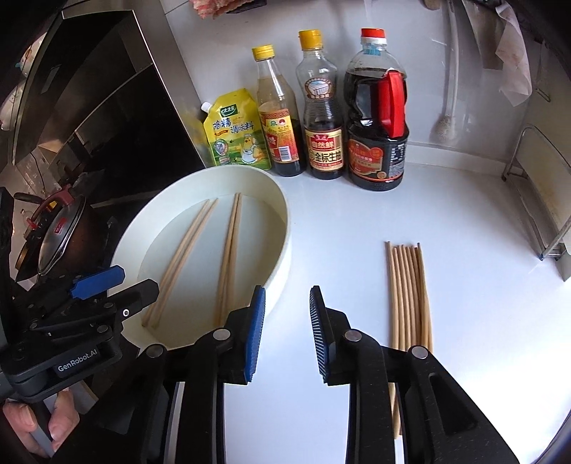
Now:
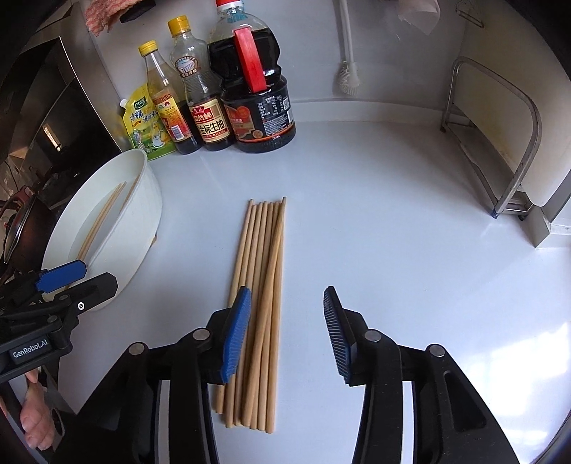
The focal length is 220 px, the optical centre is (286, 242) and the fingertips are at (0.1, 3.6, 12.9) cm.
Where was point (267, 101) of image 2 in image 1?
[398, 147]
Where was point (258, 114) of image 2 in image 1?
[389, 158]
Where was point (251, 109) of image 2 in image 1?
[385, 152]
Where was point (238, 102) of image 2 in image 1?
[374, 143]
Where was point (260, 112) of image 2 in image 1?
[391, 157]
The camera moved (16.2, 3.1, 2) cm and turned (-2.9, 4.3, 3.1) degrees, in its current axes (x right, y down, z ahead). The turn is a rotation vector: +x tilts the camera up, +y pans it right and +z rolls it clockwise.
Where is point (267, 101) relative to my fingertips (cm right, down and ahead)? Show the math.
In image 1: (398, 147)
Lens distortion: too large to triangulate
Depth ~ 25.2 cm
Right of the camera ~ -2.6 cm
Down from the camera ~ -19.2 cm
Offset = (right, down, depth) - fingertips = (-2.6, -19.2, 25.2) - (0.1, 3.6, 12.9) = (-2.7, -22.8, 12.3) cm
Is that point where the fingertips would close? no
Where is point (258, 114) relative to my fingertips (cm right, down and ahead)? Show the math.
In image 1: (389, 158)
Lens distortion: too large to triangulate
Depth ~ 26.5 cm
Right of the camera ~ -3.8 cm
Down from the camera ~ -17.8 cm
Offset = (right, down, depth) - fingertips = (-3.8, -17.8, 26.5) - (0.1, 3.6, 12.9) = (-3.9, -21.4, 13.6) cm
Is that point where the fingertips would close? no
